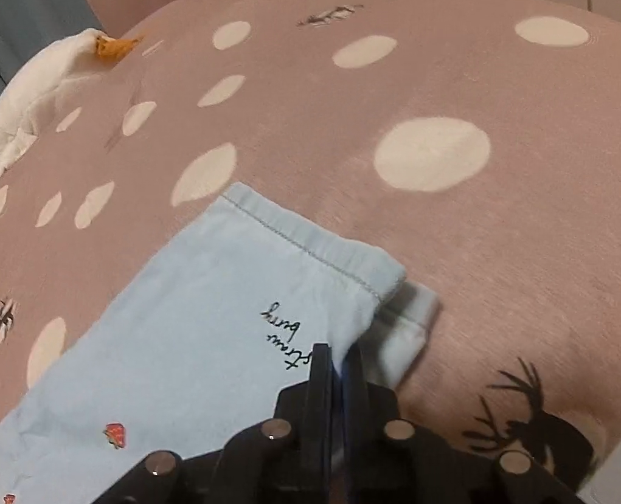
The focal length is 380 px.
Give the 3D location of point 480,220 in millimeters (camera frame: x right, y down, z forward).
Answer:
(76, -14, 155)

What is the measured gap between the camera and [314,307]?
150 millimetres

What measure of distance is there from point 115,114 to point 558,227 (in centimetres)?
59.3

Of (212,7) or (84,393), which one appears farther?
(212,7)

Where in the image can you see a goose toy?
(36,89)

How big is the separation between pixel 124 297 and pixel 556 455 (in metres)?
0.231

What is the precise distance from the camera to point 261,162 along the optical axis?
255 mm

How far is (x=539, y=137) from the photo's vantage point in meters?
0.168

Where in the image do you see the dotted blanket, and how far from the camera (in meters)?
(461, 106), 0.208 meters

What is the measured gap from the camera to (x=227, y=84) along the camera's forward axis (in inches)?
16.23

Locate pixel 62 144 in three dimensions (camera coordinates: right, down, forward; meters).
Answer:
(-0.411, -0.176, 0.495)

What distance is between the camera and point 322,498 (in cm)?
6.4

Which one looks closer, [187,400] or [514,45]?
[187,400]

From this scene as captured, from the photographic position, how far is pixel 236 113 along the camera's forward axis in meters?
0.336

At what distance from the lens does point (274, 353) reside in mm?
147

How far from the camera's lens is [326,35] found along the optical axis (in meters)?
0.392

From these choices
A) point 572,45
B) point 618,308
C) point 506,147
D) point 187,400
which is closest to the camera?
point 618,308

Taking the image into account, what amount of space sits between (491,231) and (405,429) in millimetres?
106

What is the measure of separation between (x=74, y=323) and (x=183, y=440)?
16.5 cm
